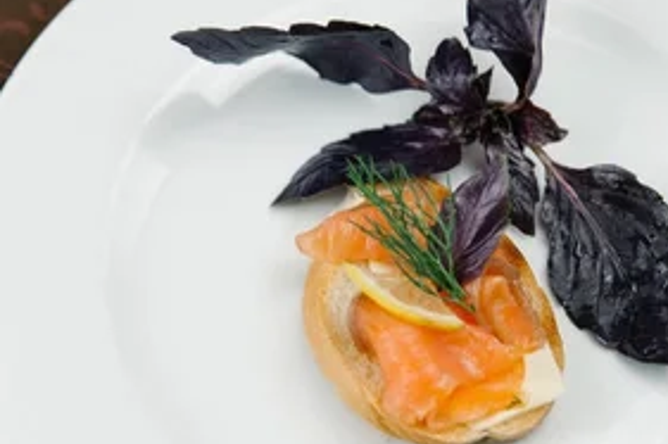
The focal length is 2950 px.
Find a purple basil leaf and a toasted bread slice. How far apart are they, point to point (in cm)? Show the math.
Purple basil leaf: pixel (317, 51), depth ~ 85.1 cm
Toasted bread slice: pixel (367, 373), depth ~ 81.0 cm
Difference in the image plane ~ 9.3 cm
Depth difference = 85.1 - 81.0 = 4.1 cm
Total distance = sqrt(difference in the image plane**2 + depth difference**2) = sqrt(9.3**2 + 4.1**2) = 10.2 cm
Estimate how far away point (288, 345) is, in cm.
83.0
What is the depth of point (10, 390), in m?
0.808
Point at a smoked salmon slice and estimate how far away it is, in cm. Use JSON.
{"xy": [431, 352], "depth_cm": 79.6}
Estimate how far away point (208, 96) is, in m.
0.875
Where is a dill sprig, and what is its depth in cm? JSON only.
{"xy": [412, 226], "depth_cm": 82.3}
